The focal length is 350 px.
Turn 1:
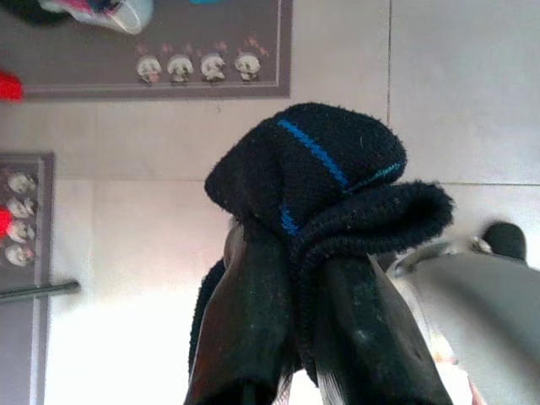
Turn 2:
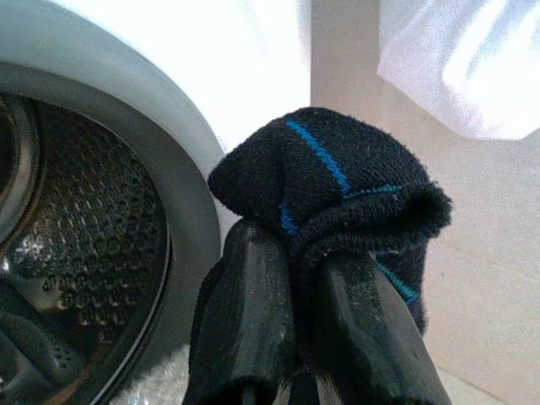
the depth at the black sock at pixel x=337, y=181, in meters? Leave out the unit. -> 0.069
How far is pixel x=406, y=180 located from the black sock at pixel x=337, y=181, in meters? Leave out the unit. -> 0.014
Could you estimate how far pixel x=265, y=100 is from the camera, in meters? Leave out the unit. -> 0.232
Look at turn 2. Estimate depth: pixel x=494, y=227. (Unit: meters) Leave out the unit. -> 0.363
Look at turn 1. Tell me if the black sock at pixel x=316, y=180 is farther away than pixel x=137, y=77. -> No.
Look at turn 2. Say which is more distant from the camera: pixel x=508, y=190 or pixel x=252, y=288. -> pixel x=508, y=190
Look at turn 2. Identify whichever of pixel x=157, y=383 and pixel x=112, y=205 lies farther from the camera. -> pixel x=112, y=205
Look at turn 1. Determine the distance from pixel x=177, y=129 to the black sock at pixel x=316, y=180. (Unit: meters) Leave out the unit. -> 0.627
